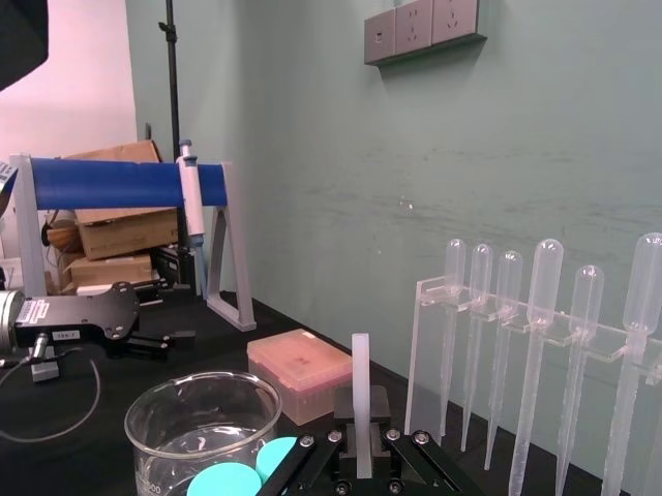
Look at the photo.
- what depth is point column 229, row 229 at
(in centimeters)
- Roughly 67 centimetres from the viewpoint.
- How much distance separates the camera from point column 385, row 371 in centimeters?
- About 56 centimetres.
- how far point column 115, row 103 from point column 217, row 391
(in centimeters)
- About 250 centimetres apart.
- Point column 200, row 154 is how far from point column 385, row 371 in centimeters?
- I'd say 142 centimetres.
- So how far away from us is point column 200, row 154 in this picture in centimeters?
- Around 169 centimetres.
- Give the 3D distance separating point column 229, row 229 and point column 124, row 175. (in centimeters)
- Straight line: 17 centimetres.
